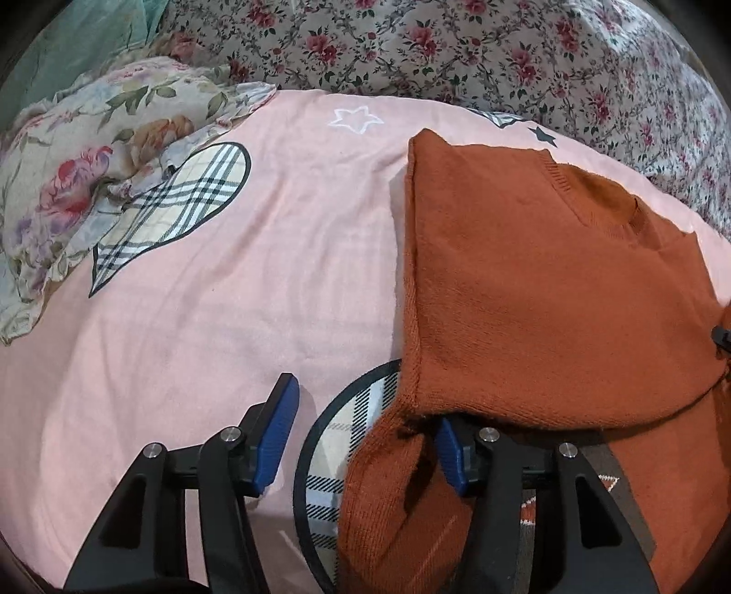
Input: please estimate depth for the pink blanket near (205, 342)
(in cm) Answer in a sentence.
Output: The camera is separated from the pink blanket near (205, 342) by 14.9 centimetres.
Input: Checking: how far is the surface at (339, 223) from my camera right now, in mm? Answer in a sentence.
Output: From where the picture was taken, the surface at (339, 223) is about 191 millimetres away.
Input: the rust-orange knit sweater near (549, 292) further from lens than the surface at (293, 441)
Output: Yes
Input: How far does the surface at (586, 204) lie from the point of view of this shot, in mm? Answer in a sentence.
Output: Along the camera's viewing axis, the surface at (586, 204) is 204 millimetres out.
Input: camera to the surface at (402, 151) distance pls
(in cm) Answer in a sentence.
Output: The estimated depth of the surface at (402, 151) from the camera is 23.7 centimetres.
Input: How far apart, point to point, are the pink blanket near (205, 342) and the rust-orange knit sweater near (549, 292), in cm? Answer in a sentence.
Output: The real-world distance between the pink blanket near (205, 342) and the rust-orange knit sweater near (549, 292) is approximately 20.6 centimetres.
